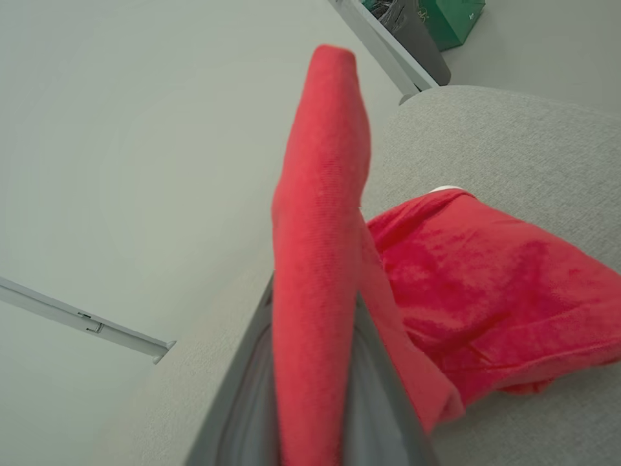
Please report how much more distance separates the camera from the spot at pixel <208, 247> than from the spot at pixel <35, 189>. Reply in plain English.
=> 7.2 in, approximately.
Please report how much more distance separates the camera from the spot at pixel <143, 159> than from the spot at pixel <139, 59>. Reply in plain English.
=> 4.0 in, approximately.
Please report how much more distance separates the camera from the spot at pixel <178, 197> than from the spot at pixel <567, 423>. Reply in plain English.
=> 22.1 in, approximately.
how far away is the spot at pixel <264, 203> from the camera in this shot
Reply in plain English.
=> Depth: 29.5 in.
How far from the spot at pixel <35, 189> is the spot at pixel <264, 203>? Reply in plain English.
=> About 18.2 in, straight-line.
